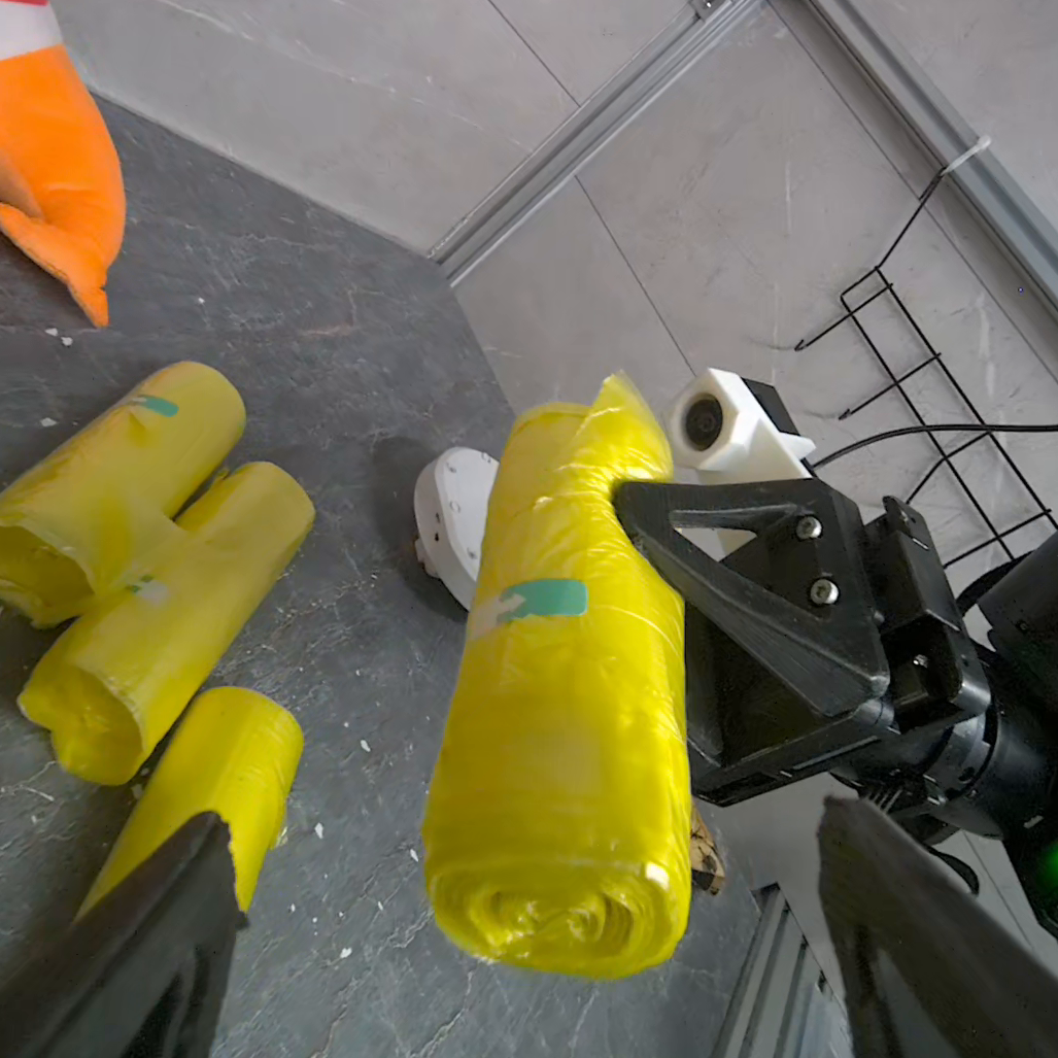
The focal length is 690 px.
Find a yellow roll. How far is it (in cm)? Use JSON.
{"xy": [557, 813], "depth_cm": 12.2}
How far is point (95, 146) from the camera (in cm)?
35.7
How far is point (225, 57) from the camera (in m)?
0.529
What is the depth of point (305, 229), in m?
0.607
